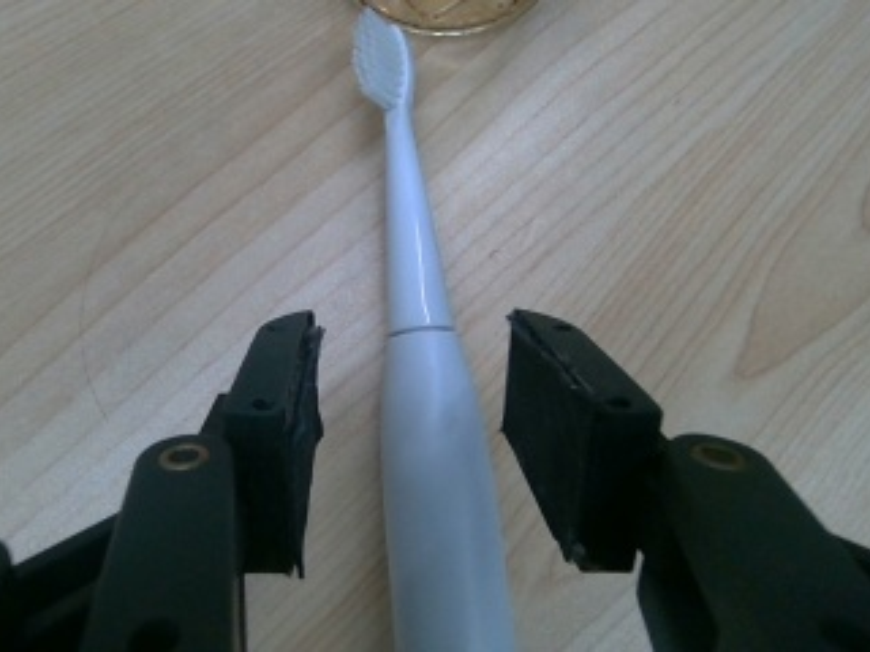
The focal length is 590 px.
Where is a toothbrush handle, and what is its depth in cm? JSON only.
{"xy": [444, 539], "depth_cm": 12.0}
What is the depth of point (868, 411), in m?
0.148
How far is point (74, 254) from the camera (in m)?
0.152
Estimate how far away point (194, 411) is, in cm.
14.5
